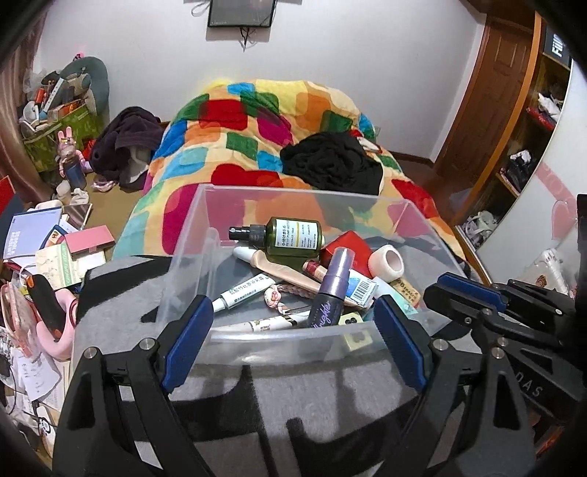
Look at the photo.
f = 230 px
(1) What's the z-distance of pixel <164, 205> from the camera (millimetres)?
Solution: 363 millimetres.
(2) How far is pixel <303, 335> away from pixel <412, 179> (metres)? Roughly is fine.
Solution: 2.08 metres.
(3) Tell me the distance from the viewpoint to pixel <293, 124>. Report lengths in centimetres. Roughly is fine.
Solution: 73 centimetres.
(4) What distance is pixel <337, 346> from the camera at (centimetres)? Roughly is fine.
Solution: 14 centimetres.
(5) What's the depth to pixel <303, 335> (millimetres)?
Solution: 117 millimetres.
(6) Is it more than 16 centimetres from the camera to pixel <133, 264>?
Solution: Yep.
